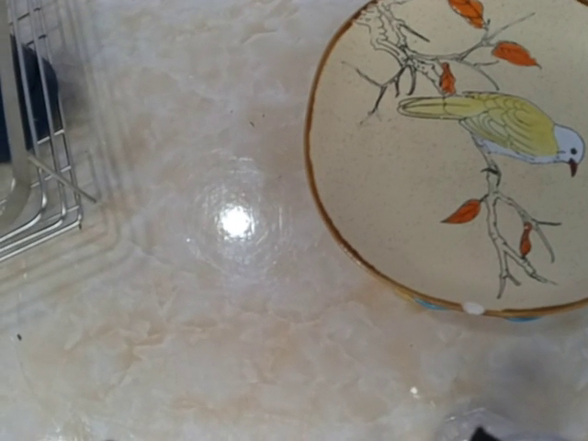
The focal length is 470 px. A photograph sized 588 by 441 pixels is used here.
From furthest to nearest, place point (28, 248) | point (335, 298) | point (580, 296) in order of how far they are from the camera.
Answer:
point (28, 248), point (335, 298), point (580, 296)

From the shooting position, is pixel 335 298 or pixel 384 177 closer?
pixel 384 177

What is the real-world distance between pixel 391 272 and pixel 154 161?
0.617 ft

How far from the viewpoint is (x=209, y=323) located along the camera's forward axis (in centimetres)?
30.1

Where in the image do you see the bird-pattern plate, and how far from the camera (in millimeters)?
[459, 138], 243 millimeters

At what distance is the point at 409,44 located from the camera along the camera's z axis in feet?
0.852

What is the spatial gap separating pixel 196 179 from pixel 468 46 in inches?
7.63

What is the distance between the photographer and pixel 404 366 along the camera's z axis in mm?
280

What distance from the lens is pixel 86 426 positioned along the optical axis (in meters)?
0.301

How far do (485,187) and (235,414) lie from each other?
205 mm

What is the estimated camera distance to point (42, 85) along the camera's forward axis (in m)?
0.305

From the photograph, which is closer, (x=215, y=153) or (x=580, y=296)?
(x=580, y=296)

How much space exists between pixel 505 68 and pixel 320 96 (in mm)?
108

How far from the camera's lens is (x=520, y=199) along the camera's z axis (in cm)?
22.8

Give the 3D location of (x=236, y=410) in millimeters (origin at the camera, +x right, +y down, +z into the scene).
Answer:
(-34, 122, 289)

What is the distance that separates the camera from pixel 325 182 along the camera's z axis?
242mm

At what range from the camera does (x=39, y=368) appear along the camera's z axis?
312mm

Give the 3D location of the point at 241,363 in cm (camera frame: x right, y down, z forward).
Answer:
(-3.1, 9.2, 29.4)
